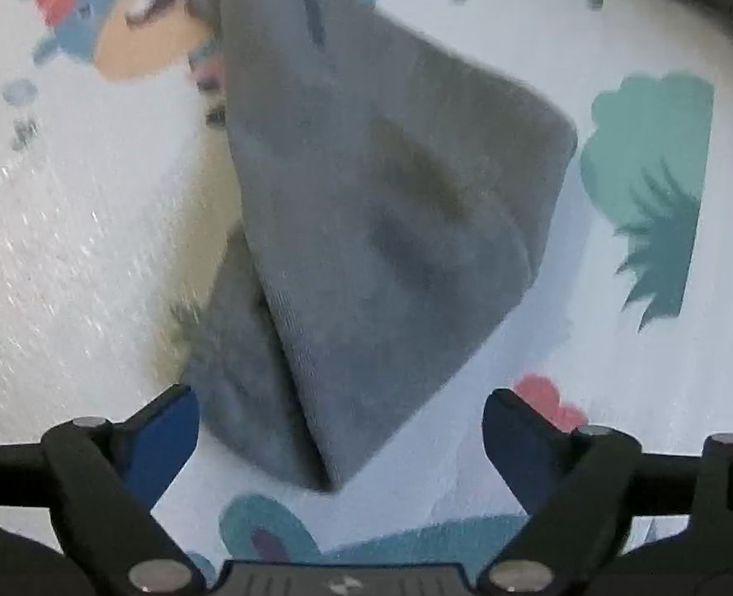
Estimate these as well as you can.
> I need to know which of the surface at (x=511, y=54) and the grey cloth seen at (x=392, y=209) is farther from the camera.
surface at (x=511, y=54)
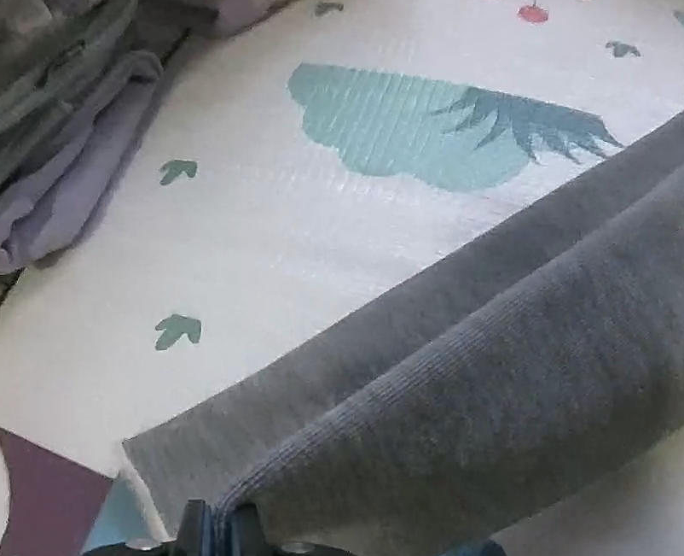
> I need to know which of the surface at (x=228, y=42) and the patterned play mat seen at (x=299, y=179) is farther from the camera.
surface at (x=228, y=42)
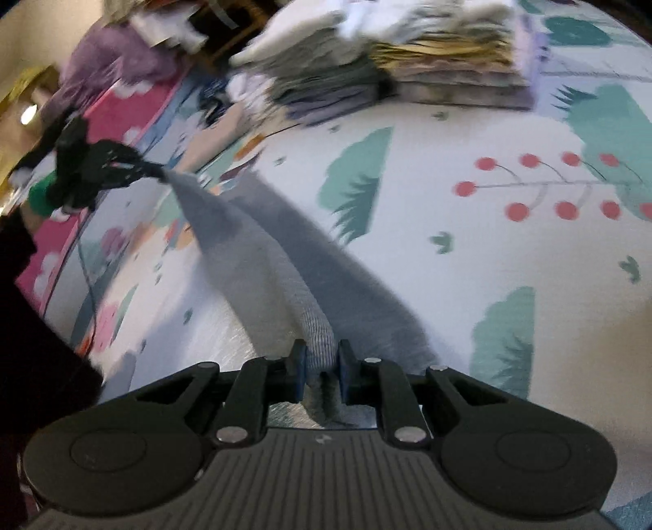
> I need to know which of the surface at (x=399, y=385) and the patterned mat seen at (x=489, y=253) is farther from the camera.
patterned mat seen at (x=489, y=253)
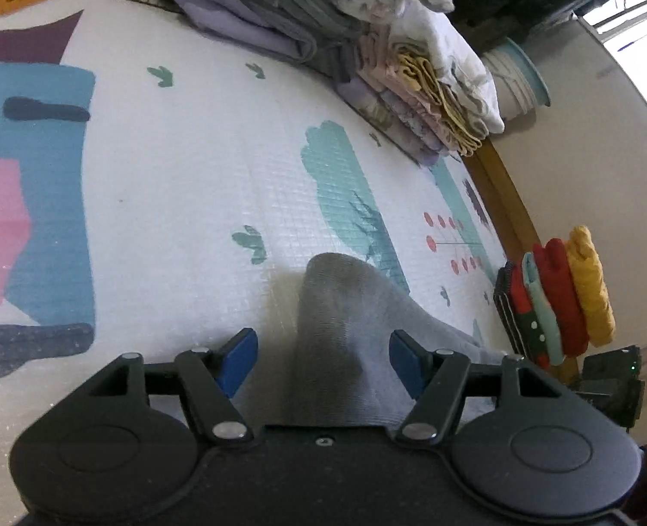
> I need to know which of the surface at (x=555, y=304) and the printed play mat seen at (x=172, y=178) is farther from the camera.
surface at (x=555, y=304)
